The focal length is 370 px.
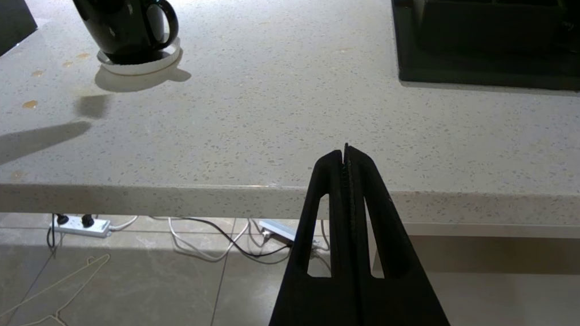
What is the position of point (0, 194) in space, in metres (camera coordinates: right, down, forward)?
(-0.233, 0.025, 0.307)

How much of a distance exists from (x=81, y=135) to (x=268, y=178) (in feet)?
0.637

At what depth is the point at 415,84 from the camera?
0.386 meters

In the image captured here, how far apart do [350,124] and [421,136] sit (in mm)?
65

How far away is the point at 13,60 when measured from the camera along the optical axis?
1.615ft

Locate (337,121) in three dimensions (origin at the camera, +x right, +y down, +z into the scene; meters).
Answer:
(0.045, -0.039, 0.345)

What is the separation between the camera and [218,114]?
369mm

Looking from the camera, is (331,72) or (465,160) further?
(331,72)

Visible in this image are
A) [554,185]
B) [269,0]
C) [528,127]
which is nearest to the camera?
[554,185]

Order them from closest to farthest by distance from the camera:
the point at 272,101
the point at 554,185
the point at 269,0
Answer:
the point at 554,185 < the point at 272,101 < the point at 269,0

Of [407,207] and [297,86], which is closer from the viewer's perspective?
[407,207]

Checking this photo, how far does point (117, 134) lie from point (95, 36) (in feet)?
0.502

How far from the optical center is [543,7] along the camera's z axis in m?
0.395

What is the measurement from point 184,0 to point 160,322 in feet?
2.952

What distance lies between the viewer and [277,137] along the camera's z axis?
33.4 centimetres

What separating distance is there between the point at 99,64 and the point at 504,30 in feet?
1.619

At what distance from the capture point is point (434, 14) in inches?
16.52

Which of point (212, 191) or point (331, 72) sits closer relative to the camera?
point (212, 191)

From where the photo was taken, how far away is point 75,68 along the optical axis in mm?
467

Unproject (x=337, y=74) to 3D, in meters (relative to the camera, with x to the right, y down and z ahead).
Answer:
(0.055, -0.099, 0.413)

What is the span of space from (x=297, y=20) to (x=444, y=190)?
37.4 centimetres

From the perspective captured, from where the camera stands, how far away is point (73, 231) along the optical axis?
1.354m

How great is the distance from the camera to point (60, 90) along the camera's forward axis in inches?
16.80
